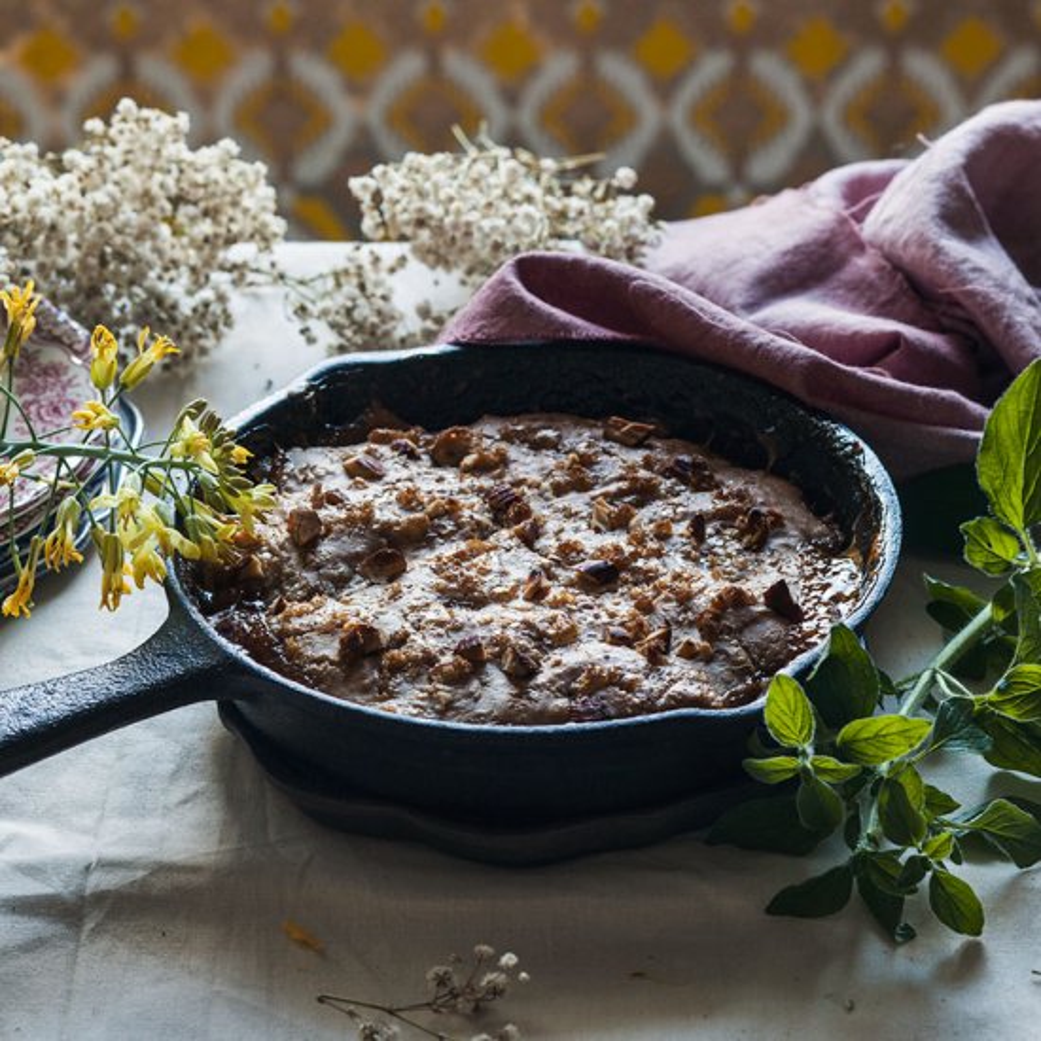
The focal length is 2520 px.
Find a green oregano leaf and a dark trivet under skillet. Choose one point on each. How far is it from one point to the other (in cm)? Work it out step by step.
Green oregano leaf: pixel (765, 828), depth ≈ 84.5 cm
Dark trivet under skillet: pixel (476, 831), depth ≈ 84.7 cm
Gap across the image ≈ 9.7 cm
Depth gap = 84.7 - 84.5 = 0.2 cm
Straight-line distance = √(gap across the image² + depth gap²) = √(9.7² + 0.2²) = 9.7 cm
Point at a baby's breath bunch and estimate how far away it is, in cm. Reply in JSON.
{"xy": [464, 233], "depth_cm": 116.4}
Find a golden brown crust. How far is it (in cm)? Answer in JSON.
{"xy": [534, 574], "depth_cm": 91.7}
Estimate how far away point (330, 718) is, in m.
0.827
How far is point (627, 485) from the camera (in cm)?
97.9
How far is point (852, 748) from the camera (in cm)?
81.9
